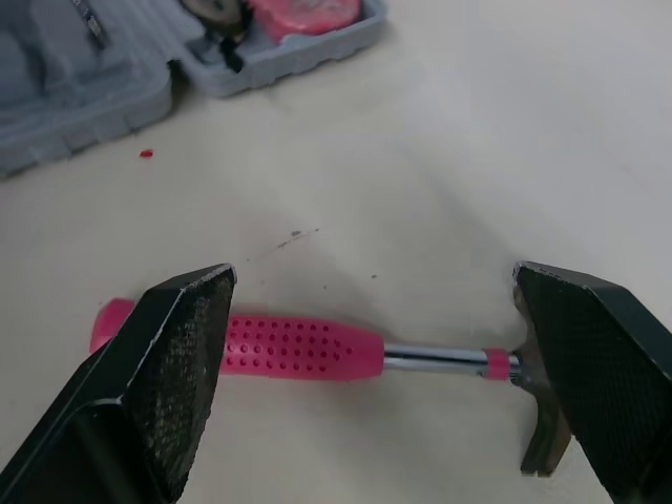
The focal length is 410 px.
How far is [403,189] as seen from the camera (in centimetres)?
19.8

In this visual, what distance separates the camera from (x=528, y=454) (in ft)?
0.47

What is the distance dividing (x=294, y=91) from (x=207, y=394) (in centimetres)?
17.9

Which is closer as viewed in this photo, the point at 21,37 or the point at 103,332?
the point at 103,332

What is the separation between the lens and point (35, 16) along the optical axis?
0.644 ft

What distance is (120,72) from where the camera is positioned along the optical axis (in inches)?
7.86

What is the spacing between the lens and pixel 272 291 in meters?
0.16

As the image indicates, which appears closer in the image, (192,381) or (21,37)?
(192,381)

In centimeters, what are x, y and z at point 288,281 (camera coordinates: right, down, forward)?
(-1.9, 1.2, 16.7)

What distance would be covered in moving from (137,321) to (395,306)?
0.12 meters

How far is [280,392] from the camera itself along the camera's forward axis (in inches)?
5.77

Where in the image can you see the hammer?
[314, 348]

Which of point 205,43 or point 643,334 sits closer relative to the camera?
point 643,334

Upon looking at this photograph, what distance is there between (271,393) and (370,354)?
0.124ft

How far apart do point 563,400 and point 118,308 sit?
135mm

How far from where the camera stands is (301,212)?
18.4 centimetres

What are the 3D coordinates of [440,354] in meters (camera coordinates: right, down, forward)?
(0.040, 0.039, 0.155)

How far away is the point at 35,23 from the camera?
0.646 feet
